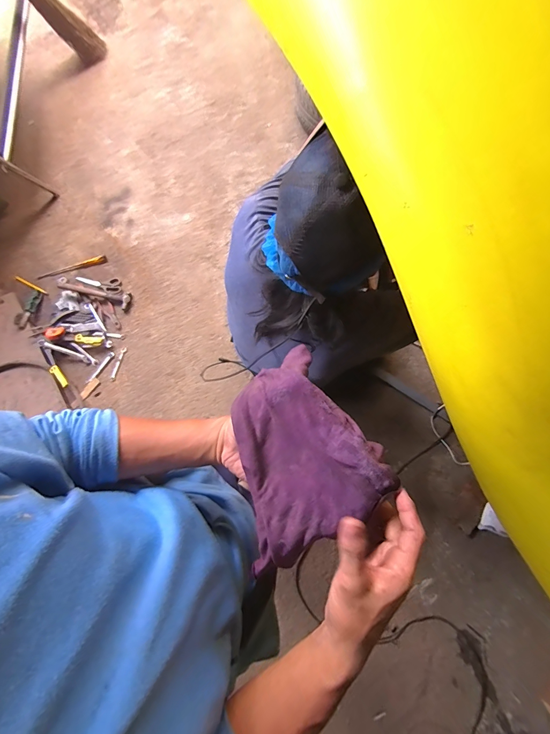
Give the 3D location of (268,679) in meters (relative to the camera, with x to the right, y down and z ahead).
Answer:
(-0.006, 0.289, 0.310)

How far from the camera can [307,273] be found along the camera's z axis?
0.47 meters

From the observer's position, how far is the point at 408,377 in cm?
143.3

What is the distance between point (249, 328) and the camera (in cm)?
70.6

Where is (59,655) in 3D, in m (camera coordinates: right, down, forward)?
(-0.116, 0.155, 0.180)

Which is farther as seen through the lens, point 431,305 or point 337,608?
point 431,305

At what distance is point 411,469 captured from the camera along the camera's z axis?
4.326 feet

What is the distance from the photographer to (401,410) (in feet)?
4.42

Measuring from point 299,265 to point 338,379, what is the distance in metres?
1.05

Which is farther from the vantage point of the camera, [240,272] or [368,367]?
[368,367]

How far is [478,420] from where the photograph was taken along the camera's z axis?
37.6cm

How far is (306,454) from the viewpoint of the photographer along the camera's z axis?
0.32 meters

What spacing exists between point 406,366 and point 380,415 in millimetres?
246

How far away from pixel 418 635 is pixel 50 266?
7.118 ft

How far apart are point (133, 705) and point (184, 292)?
1.47 meters

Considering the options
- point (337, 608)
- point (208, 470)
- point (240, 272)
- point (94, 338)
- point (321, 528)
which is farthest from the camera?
point (94, 338)

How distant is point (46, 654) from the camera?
17.7 cm

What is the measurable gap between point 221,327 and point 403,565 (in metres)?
1.28

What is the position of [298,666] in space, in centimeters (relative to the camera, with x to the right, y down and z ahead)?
(2.1, 26.2, 29.5)

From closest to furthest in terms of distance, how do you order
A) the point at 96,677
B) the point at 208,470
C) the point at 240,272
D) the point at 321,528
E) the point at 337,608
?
the point at 96,677, the point at 337,608, the point at 321,528, the point at 208,470, the point at 240,272

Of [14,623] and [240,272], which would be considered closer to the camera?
[14,623]

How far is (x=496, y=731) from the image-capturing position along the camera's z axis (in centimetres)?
116.1

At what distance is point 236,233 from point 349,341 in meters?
0.30
